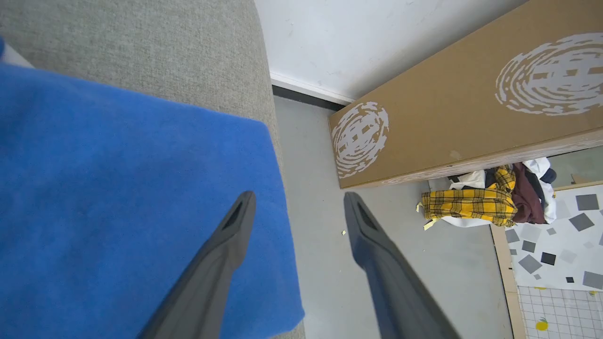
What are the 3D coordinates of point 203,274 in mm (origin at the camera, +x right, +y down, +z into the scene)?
(-28, 31, 66)

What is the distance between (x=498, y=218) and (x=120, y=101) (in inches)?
39.99

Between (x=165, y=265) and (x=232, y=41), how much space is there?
0.567 feet

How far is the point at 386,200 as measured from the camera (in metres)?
0.783

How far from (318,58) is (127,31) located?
18.62 inches

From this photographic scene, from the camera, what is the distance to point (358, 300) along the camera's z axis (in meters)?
0.633

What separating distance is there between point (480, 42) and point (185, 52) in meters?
0.519

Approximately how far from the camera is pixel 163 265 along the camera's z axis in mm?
118

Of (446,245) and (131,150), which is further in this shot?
(446,245)

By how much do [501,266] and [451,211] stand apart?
2.261ft

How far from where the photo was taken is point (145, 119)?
0.124 meters

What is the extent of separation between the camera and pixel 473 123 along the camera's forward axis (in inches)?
16.82

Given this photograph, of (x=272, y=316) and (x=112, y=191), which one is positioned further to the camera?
(x=272, y=316)

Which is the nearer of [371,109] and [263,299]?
[263,299]

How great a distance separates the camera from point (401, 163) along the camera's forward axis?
1.791 feet

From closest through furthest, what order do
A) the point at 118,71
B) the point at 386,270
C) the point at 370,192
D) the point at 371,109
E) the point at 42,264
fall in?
1. the point at 386,270
2. the point at 42,264
3. the point at 118,71
4. the point at 371,109
5. the point at 370,192

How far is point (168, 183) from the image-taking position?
12.7 centimetres

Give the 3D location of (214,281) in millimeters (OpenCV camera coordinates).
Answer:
(-25, 33, 67)

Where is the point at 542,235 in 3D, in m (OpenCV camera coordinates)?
(1.148, 0.315, 1.040)

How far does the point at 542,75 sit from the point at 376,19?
0.964 ft

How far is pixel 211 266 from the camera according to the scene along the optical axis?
2.73 inches

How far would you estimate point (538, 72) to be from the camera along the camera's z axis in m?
0.351

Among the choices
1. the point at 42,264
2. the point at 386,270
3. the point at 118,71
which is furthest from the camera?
the point at 118,71
